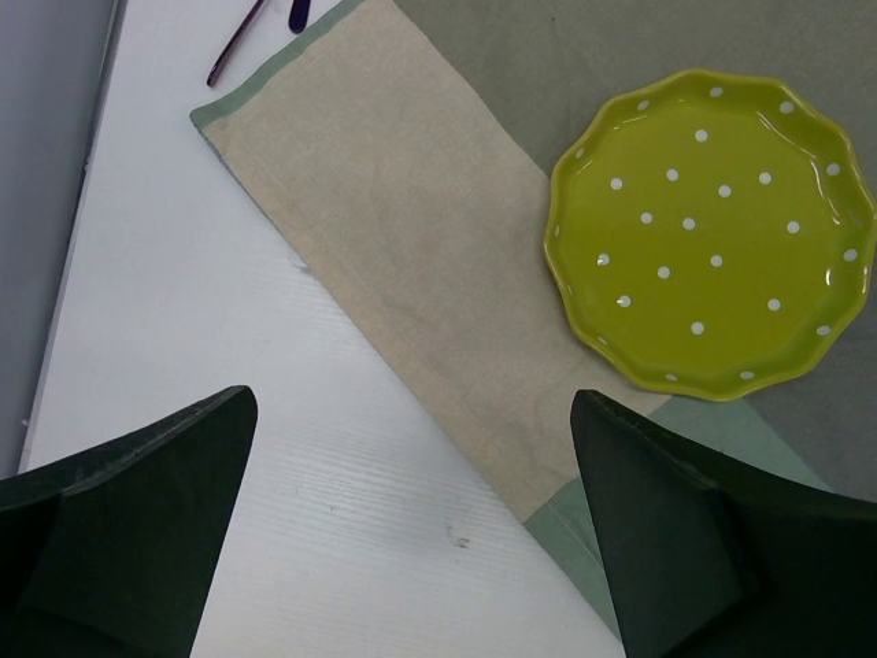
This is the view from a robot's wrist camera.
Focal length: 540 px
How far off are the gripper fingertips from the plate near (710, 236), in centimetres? The plate near (710, 236) lies roughly 26.3cm from the fingertips.
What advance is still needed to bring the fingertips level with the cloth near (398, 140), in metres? Along the tool axis, the cloth near (398, 140) sits beyond the tool tip by 0.230m.
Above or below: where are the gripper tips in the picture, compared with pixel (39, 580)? In the picture, the gripper tips are above pixel (39, 580).
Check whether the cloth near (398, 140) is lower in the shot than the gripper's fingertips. No.
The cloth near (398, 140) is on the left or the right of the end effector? In this image, the cloth near (398, 140) sits on the gripper's left.
